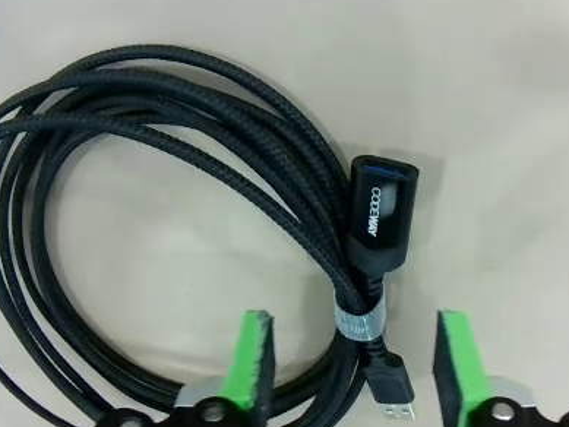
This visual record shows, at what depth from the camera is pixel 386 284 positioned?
0.561 ft

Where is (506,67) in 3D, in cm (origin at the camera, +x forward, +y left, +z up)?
(13.5, -6.1, 4.1)

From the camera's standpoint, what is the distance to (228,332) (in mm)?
191

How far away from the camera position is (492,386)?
0.349ft

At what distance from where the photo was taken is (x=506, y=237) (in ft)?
0.515

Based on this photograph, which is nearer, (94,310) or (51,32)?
(51,32)

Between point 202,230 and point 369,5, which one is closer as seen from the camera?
point 369,5

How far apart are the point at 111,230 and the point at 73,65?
0.059m

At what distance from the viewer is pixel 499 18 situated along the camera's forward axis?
0.130 meters

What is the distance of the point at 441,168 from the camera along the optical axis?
0.497 feet

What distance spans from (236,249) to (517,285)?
0.094m

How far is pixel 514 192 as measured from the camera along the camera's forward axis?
0.493 feet

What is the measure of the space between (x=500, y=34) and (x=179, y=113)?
9.2cm

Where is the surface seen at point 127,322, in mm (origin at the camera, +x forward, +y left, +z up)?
(198, 61, -42)

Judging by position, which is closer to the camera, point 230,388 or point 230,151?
point 230,388

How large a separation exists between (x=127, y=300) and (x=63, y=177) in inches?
2.03

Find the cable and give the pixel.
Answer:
(227, 171)

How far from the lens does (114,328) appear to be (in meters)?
0.200
